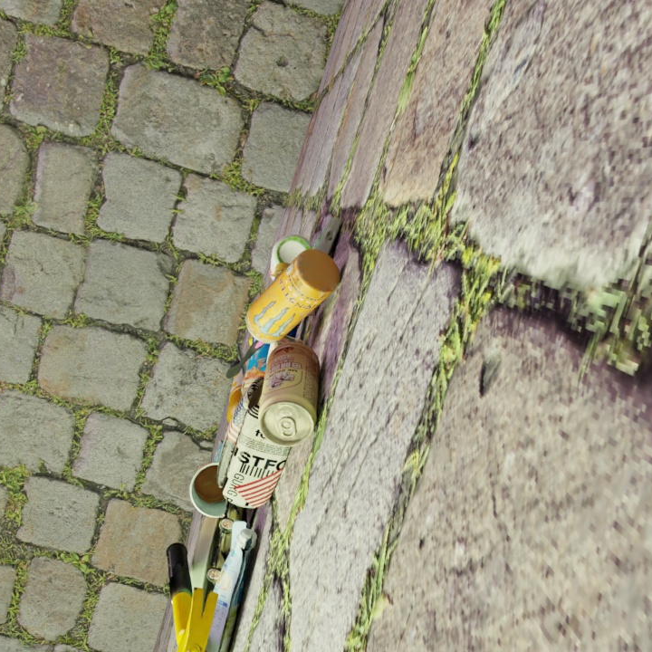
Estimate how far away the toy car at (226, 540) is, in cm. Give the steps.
Endpoints: (236, 506), (206, 579)
Real size ≈ 10.9 cm
Apparent size = sqrt((236 - 206)^2 + (579 - 506)^2) = 79 px
Focal length ≈ 830 px
Depth = focal length * real size / apparent size = 830 * 10.9 / 79 = 114.5 cm
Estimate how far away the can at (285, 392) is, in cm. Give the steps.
Endpoints: (300, 341), (283, 445)
Real size ≈ 11.0 cm
Apparent size = sqrt((300 - 283)^2 + (445 - 341)^2) = 105 px
Depth = focal length * real size / apparent size = 830 * 11.0 / 105 = 87.0 cm
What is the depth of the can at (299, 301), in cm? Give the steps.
Endpoints: (252, 336), (331, 257)
Real size ≈ 13.4 cm
Apparent size = sqrt((331 - 252)^2 + (336 - 257)^2) = 112 px
Depth = focal length * real size / apparent size = 830 * 13.4 / 112 = 99.3 cm
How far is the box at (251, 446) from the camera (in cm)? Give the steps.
Endpoints: (261, 379), (225, 498)
Real size ≈ 15.0 cm
Apparent size = sqrt((261 - 225)^2 + (498 - 379)^2) = 124 px
Depth = focal length * real size / apparent size = 830 * 15.0 / 124 = 100.4 cm
